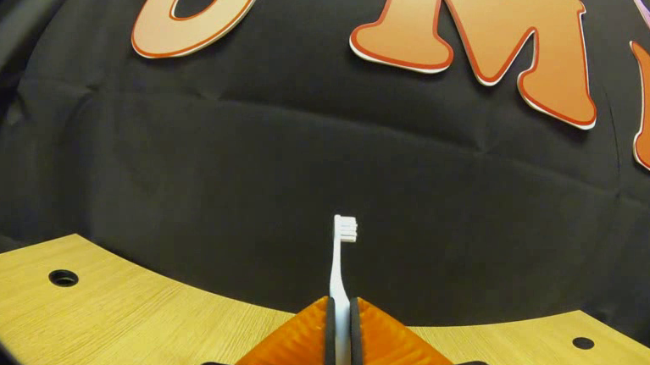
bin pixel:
not visible
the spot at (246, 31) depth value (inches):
11.8
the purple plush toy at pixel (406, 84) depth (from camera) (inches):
not in the image
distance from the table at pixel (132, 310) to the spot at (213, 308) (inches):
5.3
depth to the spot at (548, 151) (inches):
11.2
